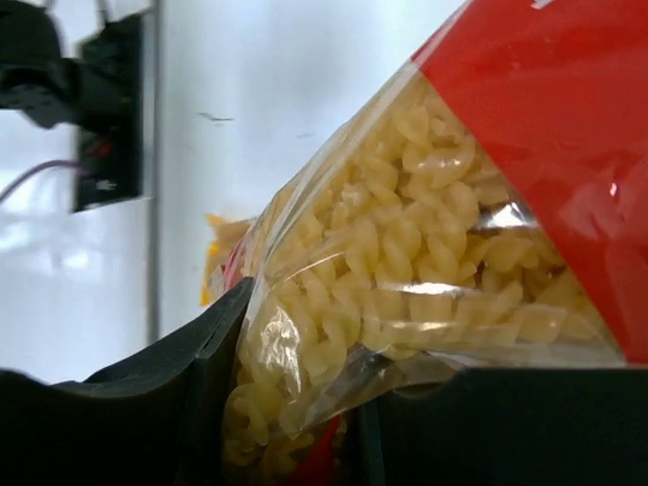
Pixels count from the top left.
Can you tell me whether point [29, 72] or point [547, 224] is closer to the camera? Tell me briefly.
Point [547, 224] sits closer.
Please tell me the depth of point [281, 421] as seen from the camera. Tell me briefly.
Close to 87 mm.
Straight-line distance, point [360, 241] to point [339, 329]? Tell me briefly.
Approximately 18 mm.
